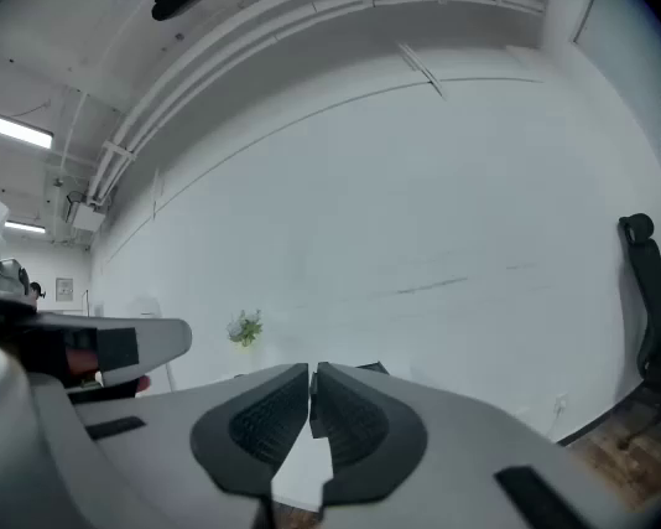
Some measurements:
What's the distance from my viewpoint to the surface at <199, 160>? (Unit: mm) 1177 millimeters.
What's the distance from my viewpoint to the surface at <267, 304>? (Unit: mm) 867 millimeters.
From where this photo was taken, how far away is the surface at <312, 265>? (Unit: mm) 826 millimeters.
What's the distance between the surface at <199, 160> and the surface at <312, 265>? (Unit: mm) 1302 millimeters.
Estimate depth: the surface at <317, 301>. (Unit: mm) 802 millimeters.
